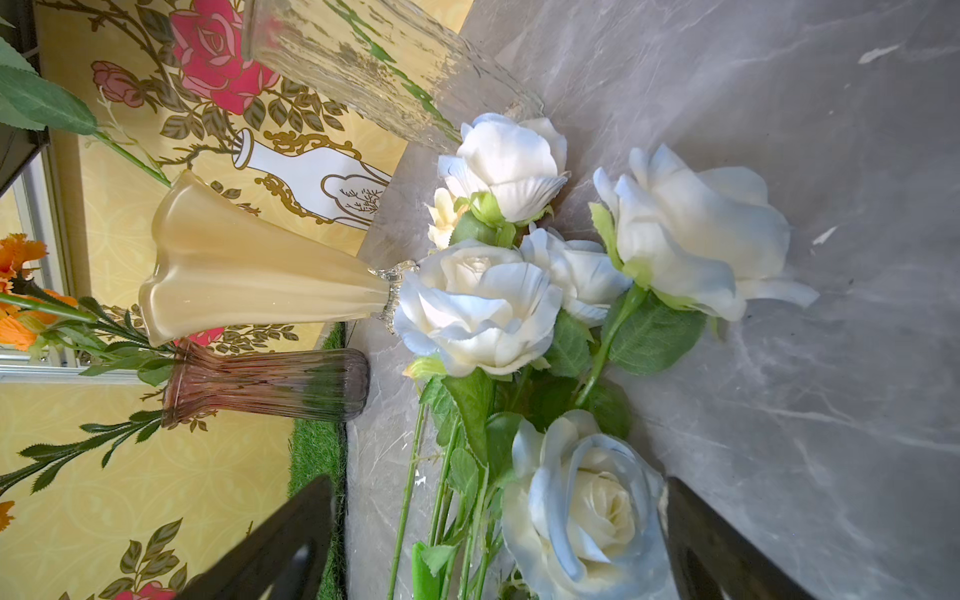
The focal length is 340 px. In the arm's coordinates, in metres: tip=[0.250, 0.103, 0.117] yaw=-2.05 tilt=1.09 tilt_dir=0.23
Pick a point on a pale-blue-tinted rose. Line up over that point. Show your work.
Pale-blue-tinted rose: at (587, 508)
Going straight down, the gripper lands at: (677, 457)
Gap right in the image ~ -0.013 m
Gap up in the image ~ -0.016 m
Image right, in the arm's axes = (cos(yaw), sin(yaw)) = (cos(-2.05), sin(-2.05)) = (-0.461, -0.887)
Image up, in the arm's axes = (-sin(yaw), cos(yaw)) = (0.887, -0.461)
Move = gap right * image right + gap up * image up = -0.013 * (-0.461, -0.887) + (-0.016) * (0.887, -0.461) = (-0.008, 0.019) m
Goal = tip + move = (0.250, 0.103) + (-0.008, 0.019) = (0.242, 0.122) m
Length of the move = sqrt((-0.008)**2 + 0.019**2) = 0.021 m
Lined up to begin with (within 0.02 m)? 0.021 >= 0.02, so no
